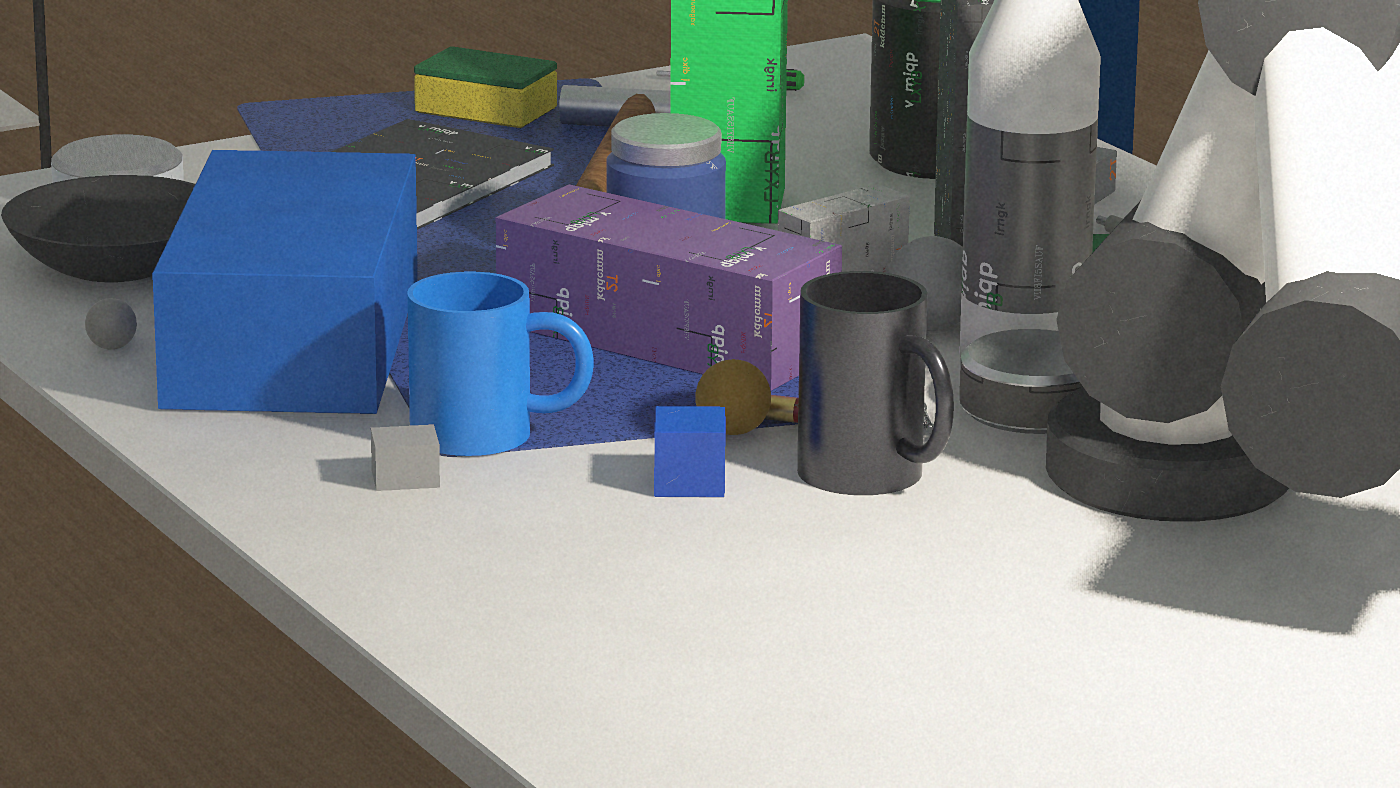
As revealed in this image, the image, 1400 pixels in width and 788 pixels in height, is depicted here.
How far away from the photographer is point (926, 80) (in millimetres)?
2813

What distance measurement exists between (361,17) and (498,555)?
11.200 feet

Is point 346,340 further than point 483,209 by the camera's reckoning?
No

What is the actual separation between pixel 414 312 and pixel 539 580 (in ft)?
0.705

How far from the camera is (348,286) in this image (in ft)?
7.886

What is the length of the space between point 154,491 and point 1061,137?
21.90 inches

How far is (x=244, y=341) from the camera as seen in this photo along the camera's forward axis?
241.8cm

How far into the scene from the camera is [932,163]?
2833mm

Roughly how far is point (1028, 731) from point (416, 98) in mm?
1040

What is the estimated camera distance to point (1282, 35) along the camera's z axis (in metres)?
2.189

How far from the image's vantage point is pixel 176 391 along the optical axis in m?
2.431

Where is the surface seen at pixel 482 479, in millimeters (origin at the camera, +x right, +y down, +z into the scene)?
(-120, 47, 2346)

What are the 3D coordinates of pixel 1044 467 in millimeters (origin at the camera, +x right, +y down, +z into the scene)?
(192, 41, 2369)

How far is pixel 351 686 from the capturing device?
215.4 cm

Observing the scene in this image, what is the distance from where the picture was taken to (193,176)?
283.6cm

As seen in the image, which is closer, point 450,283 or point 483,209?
point 450,283

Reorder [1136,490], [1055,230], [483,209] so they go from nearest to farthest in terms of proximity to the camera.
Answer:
1. [1136,490]
2. [1055,230]
3. [483,209]
